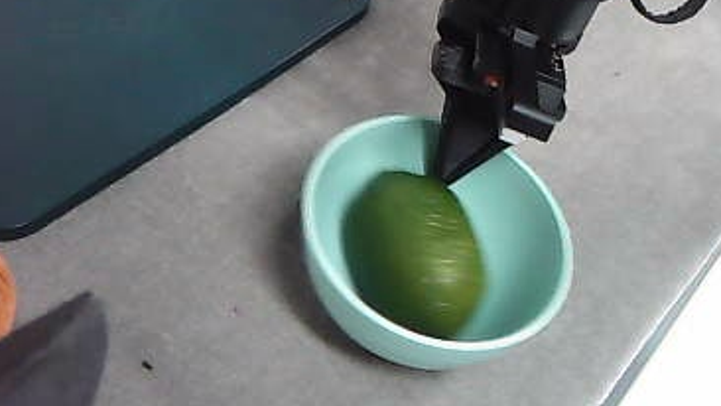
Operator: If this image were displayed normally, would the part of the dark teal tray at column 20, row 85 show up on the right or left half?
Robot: left
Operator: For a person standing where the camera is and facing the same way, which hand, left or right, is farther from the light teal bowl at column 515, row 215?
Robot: left
